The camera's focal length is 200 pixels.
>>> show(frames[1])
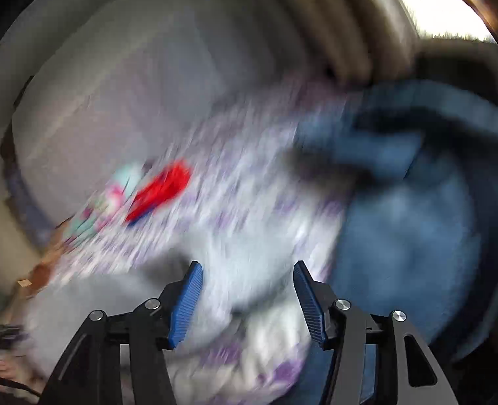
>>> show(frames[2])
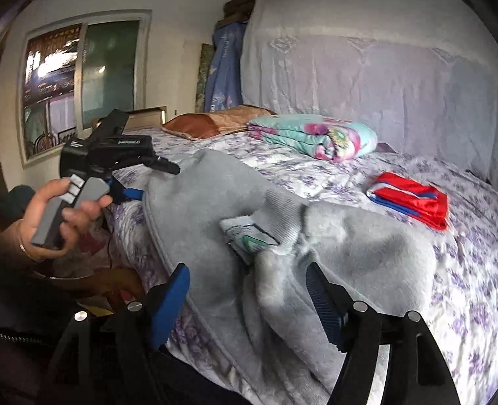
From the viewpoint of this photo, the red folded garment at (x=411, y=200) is 13.6 inches away.
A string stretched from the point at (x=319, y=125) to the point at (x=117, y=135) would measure 23.2 inches.
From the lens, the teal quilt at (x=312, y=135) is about 24.5 inches away.
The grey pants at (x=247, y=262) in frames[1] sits 8.1 inches from the camera.
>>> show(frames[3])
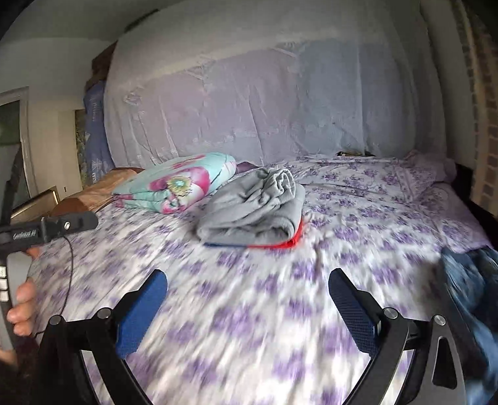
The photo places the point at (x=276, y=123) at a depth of 32.3 inches.
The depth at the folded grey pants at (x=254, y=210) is 16.2 inches.
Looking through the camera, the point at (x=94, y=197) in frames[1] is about 30.7 inches away.
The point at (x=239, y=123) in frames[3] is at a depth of 34.6 inches.
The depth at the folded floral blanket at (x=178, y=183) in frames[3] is 24.9 inches.
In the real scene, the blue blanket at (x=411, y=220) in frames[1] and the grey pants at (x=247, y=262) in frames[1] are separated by 6.6 inches, point to point.
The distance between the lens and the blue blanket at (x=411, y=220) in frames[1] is 5.2 inches.
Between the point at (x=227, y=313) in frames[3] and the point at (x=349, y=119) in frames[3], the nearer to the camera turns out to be the point at (x=227, y=313) in frames[3].
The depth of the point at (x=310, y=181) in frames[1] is 11.3 inches.
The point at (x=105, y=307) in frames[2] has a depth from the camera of 9.7 inches.
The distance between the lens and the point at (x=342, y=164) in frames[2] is 22.2 inches.
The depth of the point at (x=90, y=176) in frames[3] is 52.4 inches.
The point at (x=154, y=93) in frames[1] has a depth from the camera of 30.9 inches.
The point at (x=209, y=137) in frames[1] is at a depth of 31.2 inches.
